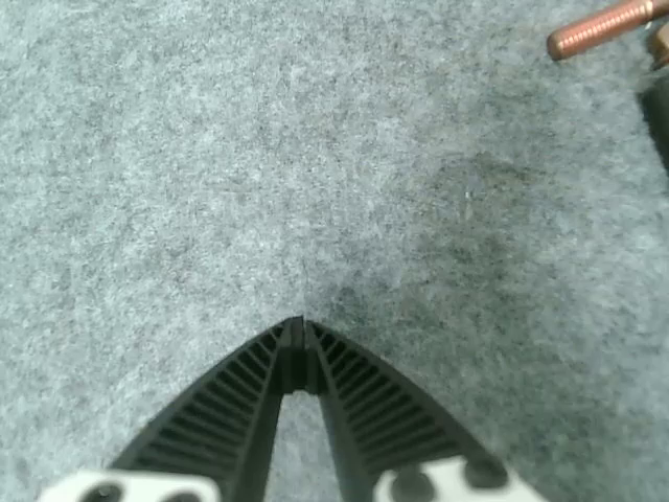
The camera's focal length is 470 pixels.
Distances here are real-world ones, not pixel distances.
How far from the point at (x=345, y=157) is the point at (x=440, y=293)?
2.2 inches
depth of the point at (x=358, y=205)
6.2 inches
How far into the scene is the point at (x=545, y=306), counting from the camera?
5.6 inches
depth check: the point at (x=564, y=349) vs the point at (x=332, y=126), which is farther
the point at (x=332, y=126)
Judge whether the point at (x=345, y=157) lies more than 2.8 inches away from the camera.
yes
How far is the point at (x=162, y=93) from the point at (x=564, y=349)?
6.5 inches
